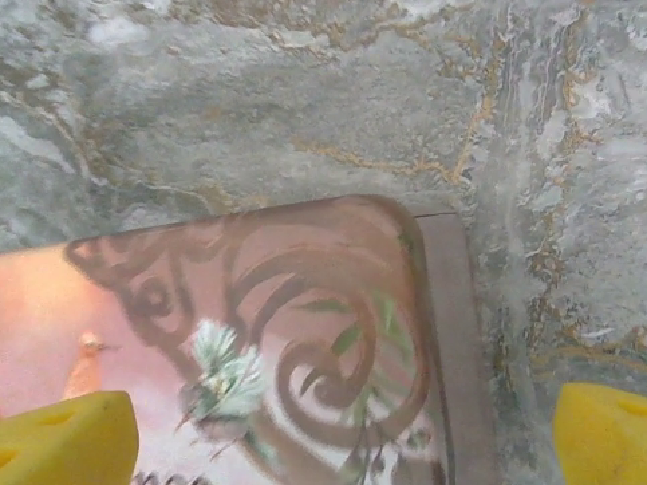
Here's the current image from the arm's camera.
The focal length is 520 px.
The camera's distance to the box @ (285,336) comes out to 5.3 inches.
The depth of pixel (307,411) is 5.3 inches.
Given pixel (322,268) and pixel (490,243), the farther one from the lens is pixel (490,243).
